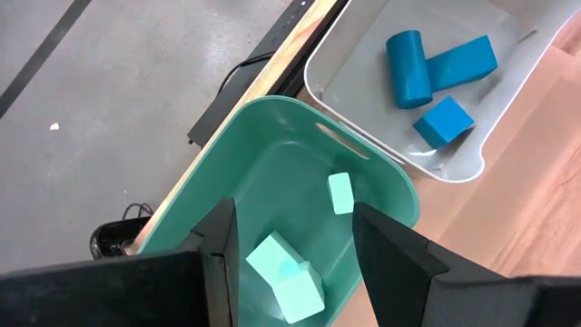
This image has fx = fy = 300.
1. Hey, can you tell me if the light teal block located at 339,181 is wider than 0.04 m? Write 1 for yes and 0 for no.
0
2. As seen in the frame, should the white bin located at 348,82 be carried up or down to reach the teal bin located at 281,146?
Down.
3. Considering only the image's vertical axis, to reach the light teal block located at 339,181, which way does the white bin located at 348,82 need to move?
Down.
